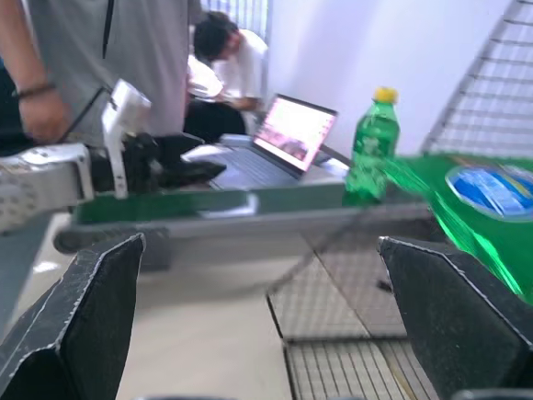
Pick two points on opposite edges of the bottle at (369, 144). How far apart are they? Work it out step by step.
True size: about 5.9 cm
Opposite edges: (354, 142), (395, 150)
Size in pixels = sqrt((395 - 354)^2 + (150 - 142)^2) = 42 px
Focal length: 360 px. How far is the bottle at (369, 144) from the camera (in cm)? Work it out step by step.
Distance = focal length * true size / size in pixels = 360 * 5.9 / 42 = 50.6 cm
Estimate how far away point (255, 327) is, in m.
0.37
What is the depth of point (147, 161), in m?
0.41
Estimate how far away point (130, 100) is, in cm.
36.8
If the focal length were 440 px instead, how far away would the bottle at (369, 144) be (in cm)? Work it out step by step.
Distance = focal length * true size / size in pixels = 440 * 5.9 / 42 = 61.8 cm
